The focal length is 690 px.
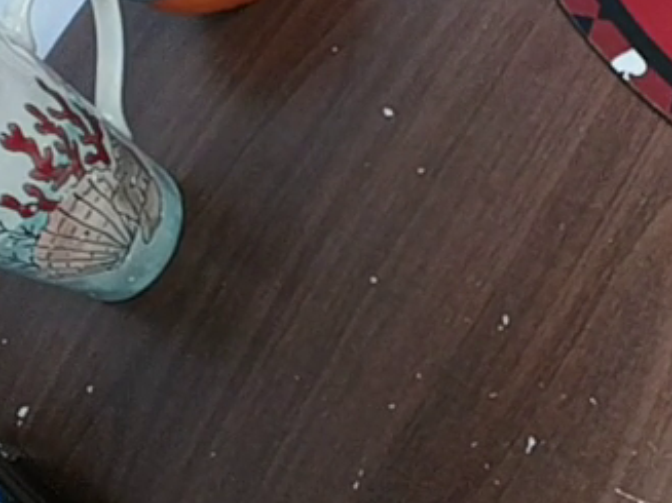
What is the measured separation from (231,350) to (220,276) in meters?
0.036

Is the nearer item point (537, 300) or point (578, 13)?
point (537, 300)

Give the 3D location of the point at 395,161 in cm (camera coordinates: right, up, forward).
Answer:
(2.6, 3.9, 29.9)

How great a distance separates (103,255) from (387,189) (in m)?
0.129

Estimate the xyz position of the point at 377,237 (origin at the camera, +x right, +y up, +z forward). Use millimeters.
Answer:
(17, 6, 290)

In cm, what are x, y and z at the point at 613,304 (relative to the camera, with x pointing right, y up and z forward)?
(10.1, -2.0, 23.7)

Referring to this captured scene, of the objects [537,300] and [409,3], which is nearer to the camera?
[537,300]

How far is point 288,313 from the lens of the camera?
0.974 feet

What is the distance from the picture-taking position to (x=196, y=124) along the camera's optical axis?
363 mm

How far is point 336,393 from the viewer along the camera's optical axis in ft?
0.899

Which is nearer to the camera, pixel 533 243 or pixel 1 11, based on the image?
pixel 533 243

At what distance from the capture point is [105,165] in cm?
28.6

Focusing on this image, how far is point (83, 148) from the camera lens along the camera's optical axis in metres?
0.273

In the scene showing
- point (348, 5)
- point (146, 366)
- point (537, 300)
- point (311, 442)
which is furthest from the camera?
point (348, 5)

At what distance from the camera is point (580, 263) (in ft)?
0.813

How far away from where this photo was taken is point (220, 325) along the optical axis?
31.1 centimetres

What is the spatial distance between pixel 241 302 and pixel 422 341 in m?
0.089

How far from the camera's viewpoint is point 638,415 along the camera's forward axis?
0.220m

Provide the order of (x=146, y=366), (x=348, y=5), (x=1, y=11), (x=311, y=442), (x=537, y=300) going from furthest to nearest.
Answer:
(x=1, y=11), (x=348, y=5), (x=146, y=366), (x=311, y=442), (x=537, y=300)

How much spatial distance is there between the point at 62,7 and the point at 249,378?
1.073ft

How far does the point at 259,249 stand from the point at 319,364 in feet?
0.209

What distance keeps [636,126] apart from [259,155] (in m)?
0.175

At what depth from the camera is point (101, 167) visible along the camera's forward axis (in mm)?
283
